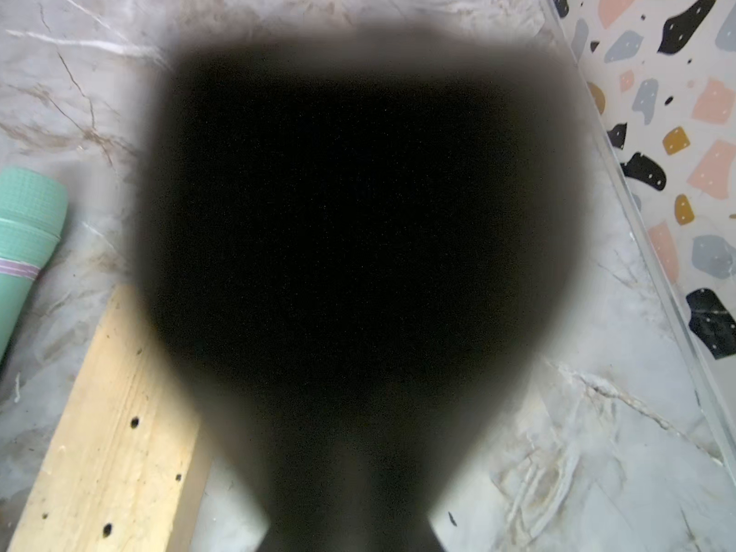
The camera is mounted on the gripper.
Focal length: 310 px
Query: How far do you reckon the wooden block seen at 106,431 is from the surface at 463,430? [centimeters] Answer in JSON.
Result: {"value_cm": 22}
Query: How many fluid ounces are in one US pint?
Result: 16 fluid ounces
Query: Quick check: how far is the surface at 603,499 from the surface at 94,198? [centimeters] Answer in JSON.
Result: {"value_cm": 43}
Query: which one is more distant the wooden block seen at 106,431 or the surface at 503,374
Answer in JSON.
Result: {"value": "surface at 503,374"}
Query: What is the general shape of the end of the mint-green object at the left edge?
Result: Rounded, like a cylinder
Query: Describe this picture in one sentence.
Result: A large, blurry black object blocks most of the view of a marble-patterned surface, with a piece of wood and a mint-green item on the left and a terrazzo-patterned surface on the right.
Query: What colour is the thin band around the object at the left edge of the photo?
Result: The thin band is light purple.
